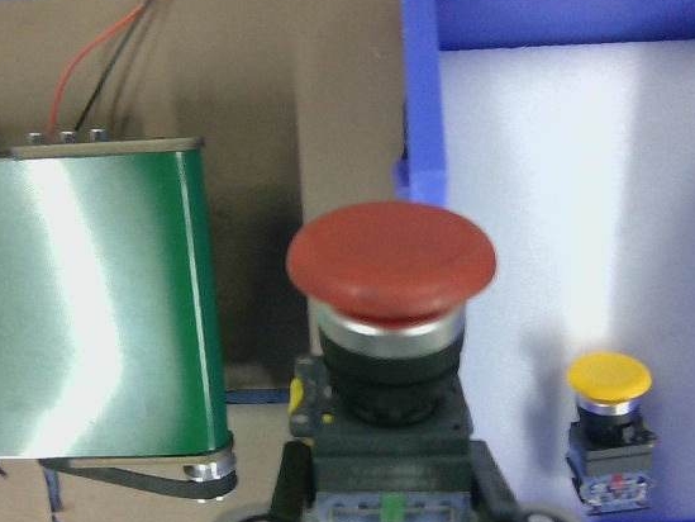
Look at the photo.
What's the distance to point (75, 90) from the camera position? Reply in plain English.
In camera coordinates, point (75, 90) has a depth of 12.6in.
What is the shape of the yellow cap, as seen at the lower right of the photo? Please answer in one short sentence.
The yellow cap is round.
The red button located at (391, 259) to point (8, 406), how far? Reply in plain English.
A string stretched from the red button located at (391, 259) to point (8, 406) would measure 10.0in.
What's the camera depth reading for the red button located at (391, 259)? Reply in plain English.
From the viewpoint of this photo, the red button located at (391, 259) is 5.0in away.
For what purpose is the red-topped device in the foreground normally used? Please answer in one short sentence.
It is normally pressed by hand to control or stop electrical equipment.
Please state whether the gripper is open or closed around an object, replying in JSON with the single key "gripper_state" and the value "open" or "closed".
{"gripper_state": "closed"}
Depth estimate for point (232, 446), please. Reply in plain English.
In camera coordinates, point (232, 446) has a depth of 12.0in.
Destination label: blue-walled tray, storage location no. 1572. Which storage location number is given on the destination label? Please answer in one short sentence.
The storage location number given is 1572.
